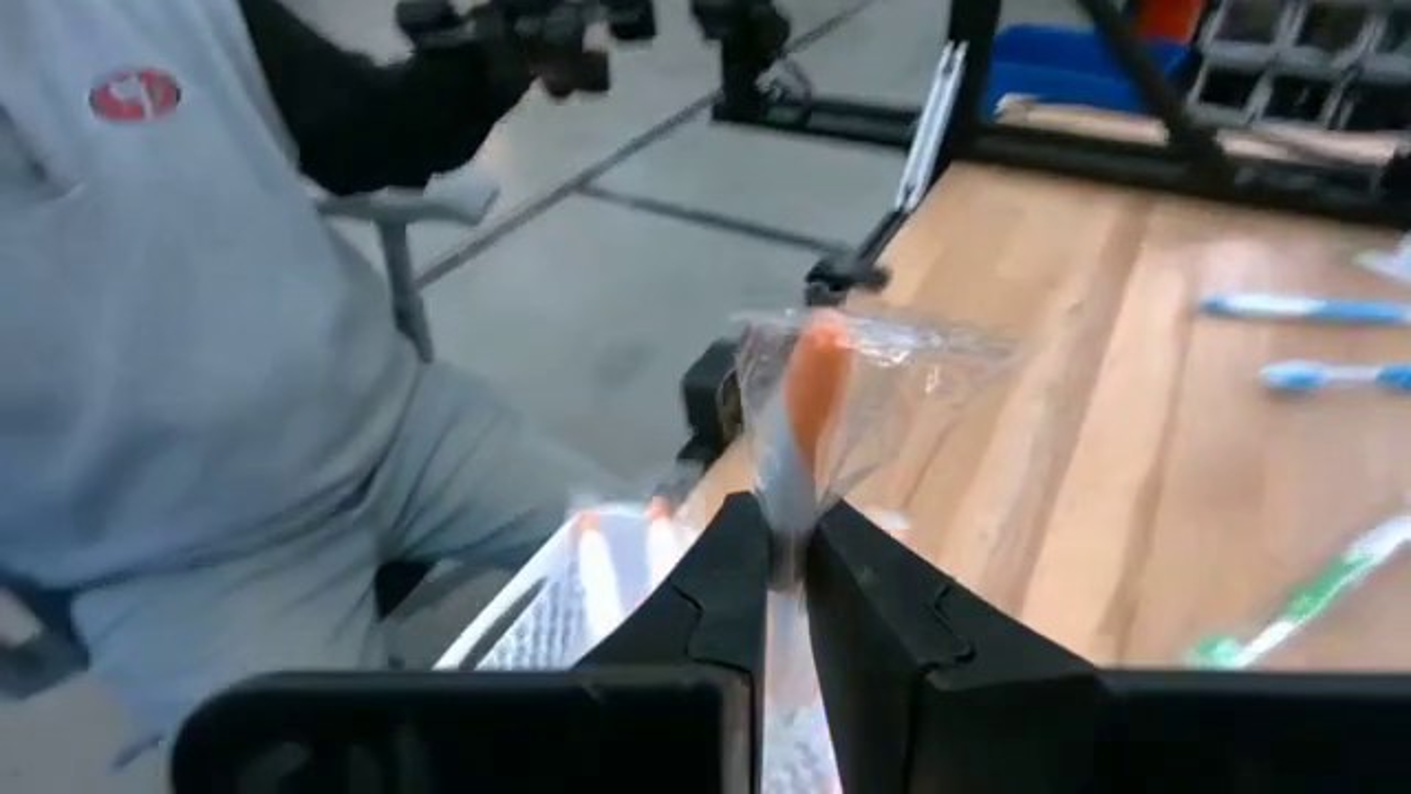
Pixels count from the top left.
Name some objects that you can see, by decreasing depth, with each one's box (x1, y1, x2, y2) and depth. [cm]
1. blue plastic bin: [985, 24, 1191, 115], 214.1 cm
2. blue toothbrush: [1199, 293, 1411, 324], 49.7 cm
3. blue toothbrush: [1261, 360, 1411, 393], 43.9 cm
4. green toothbrush: [1186, 514, 1411, 670], 35.0 cm

